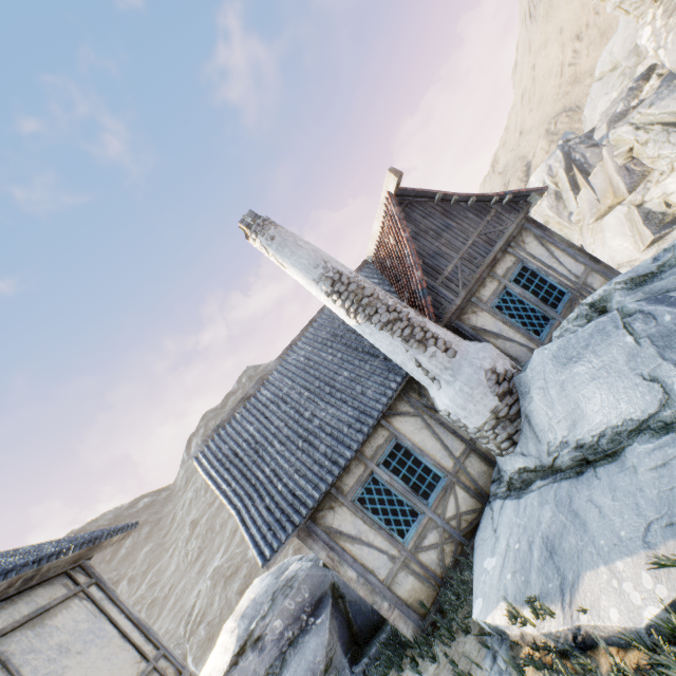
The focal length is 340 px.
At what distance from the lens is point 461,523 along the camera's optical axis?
6.77 m

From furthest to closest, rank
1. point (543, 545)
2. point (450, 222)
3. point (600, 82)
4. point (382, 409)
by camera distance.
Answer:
point (600, 82)
point (450, 222)
point (382, 409)
point (543, 545)

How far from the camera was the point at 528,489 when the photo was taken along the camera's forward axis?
5684mm

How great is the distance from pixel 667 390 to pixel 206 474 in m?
8.55

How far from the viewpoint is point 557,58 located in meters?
49.9

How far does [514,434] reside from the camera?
605cm

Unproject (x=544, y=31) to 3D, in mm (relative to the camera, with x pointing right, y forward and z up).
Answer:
(33640, 55062, 49986)

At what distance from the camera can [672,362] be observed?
3.96 metres

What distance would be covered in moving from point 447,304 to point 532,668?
579 cm

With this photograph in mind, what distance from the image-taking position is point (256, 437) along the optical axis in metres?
8.23

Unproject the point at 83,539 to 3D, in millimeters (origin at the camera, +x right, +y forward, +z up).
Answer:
(-4595, 6113, -3639)

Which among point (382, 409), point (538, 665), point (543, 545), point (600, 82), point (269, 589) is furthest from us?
point (600, 82)

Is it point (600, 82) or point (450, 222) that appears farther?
point (600, 82)

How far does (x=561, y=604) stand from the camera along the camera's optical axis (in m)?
3.91

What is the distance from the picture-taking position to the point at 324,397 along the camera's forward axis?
316 inches

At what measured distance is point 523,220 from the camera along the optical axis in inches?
334

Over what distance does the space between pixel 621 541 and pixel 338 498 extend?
447cm

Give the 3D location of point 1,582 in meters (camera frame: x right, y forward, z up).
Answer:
(-4.40, 4.42, -3.20)

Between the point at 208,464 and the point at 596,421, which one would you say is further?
the point at 208,464

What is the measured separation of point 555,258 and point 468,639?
7.93 meters

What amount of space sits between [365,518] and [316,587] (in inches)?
110

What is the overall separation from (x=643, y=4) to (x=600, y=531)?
3706cm

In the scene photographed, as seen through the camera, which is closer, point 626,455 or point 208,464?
point 626,455
